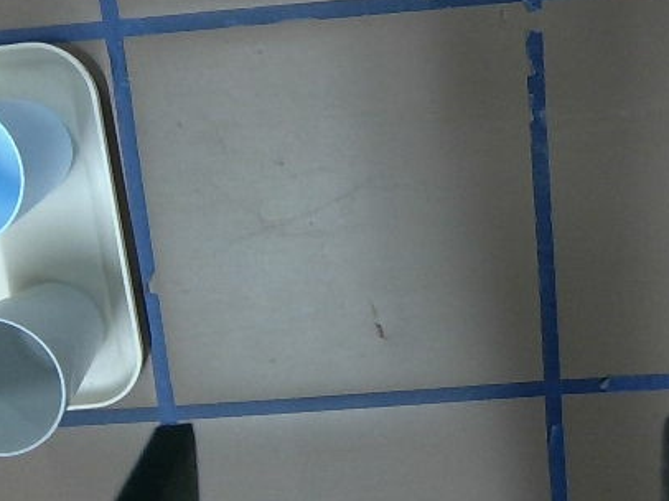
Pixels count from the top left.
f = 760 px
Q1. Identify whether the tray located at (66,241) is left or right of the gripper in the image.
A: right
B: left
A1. B

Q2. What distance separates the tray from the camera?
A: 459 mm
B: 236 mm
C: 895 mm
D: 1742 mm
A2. A

